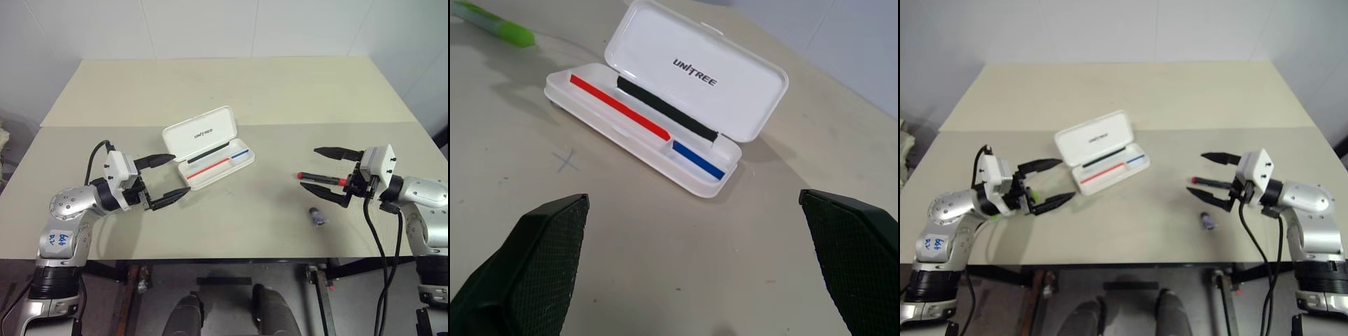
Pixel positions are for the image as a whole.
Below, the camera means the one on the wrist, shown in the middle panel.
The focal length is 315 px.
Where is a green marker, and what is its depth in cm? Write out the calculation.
Location: (494, 22)
Edge pixels: (450, 4), (534, 43)
Size in pixels = √((534 - 450)² + (43 - 4)²) = 93 px
Actual size ≈ 10.1 cm
Distance from the camera = focal length · actual size / size in pixels = 315 · 10.1 / 93 = 34.2 cm
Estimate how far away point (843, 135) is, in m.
0.480
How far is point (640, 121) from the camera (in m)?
0.295
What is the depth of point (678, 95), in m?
0.299
